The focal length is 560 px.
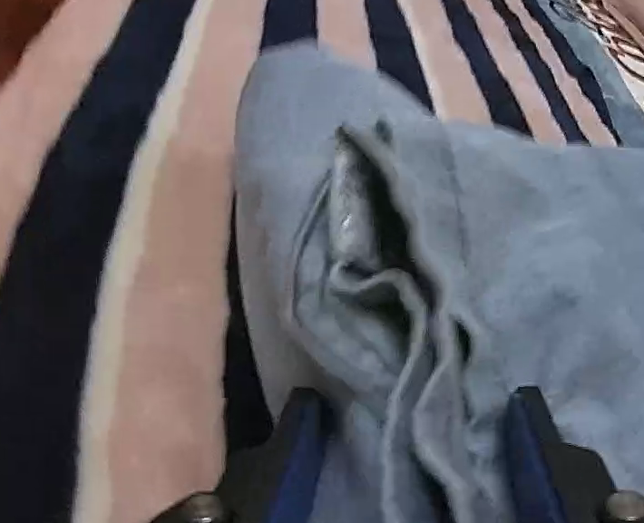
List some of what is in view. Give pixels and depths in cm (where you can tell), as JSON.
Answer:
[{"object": "folded blue pants", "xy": [539, 281]}, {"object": "striped blanket", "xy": [77, 82], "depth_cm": 20.2}]

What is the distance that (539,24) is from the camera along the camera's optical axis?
48.7 cm

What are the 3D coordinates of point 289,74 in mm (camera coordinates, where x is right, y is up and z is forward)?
(-12, 63, 182)

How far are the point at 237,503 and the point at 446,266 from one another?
70mm

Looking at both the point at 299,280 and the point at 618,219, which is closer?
the point at 299,280

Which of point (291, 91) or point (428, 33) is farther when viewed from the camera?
point (428, 33)

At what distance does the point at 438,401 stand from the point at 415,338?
0.015 meters

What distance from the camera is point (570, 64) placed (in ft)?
1.462

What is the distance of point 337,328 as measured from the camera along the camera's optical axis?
0.121 meters

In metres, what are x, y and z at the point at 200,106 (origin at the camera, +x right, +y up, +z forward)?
(-0.052, 0.063, 0.222)

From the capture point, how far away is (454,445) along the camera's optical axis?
10.3 cm

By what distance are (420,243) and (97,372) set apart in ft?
0.301

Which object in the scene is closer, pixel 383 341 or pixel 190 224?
pixel 383 341

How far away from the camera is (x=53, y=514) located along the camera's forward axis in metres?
0.113

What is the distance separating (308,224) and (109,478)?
8.2 centimetres

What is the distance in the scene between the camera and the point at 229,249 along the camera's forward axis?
0.184m

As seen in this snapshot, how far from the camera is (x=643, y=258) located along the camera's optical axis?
0.566 feet

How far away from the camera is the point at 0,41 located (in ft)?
0.653
